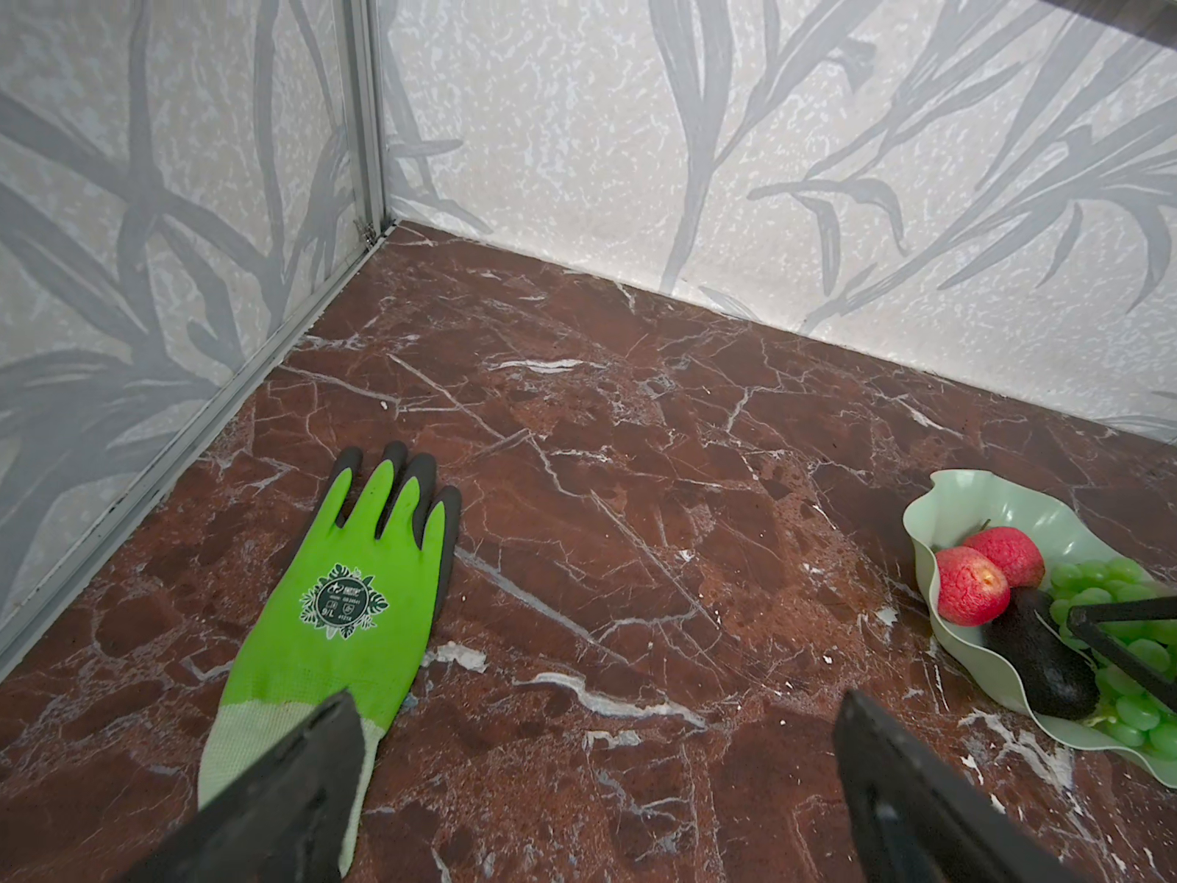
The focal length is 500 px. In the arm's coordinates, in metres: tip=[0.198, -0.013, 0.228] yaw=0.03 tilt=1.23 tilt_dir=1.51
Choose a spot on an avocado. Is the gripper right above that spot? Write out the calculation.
Avocado: pixel (1046, 659)
Where the gripper would land: (489, 860)
Gap right in the image ≈ 0.377 m
Gap up in the image ≈ 0.103 m
Image right, in the arm's axes = (cos(yaw), sin(yaw)) = (cos(0.03), sin(0.03)) = (1.000, 0.030)
Image up, in the arm's axes = (-sin(yaw), cos(yaw)) = (-0.030, 1.000)
Move = gap right × image right + gap up × image up = 0.377 × (1.000, 0.030) + 0.103 × (-0.030, 1.000) = (0.374, 0.114) m
Target = tip + move = (0.198, -0.013) + (0.374, 0.114) = (0.572, 0.101) m
Length of the move = √(0.374² + 0.114²) = 0.391 m
Lined up (within 0.02 m)? 0.391 ≥ 0.02, so no
